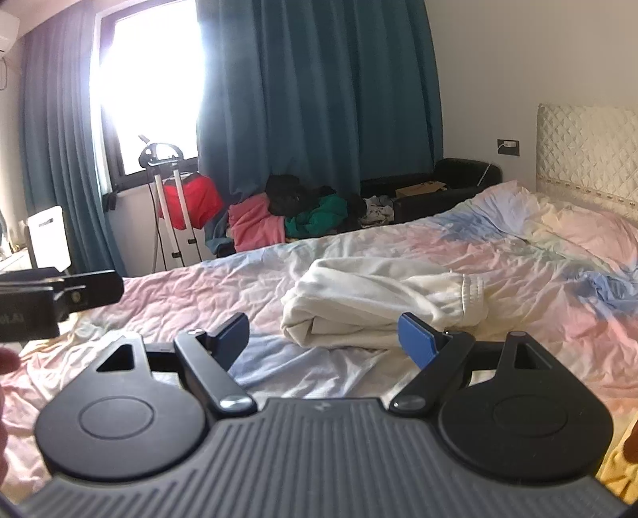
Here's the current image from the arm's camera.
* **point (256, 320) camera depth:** 0.61 m
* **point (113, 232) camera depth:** 1.75 m
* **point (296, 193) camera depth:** 1.67 m
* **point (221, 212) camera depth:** 1.67 m
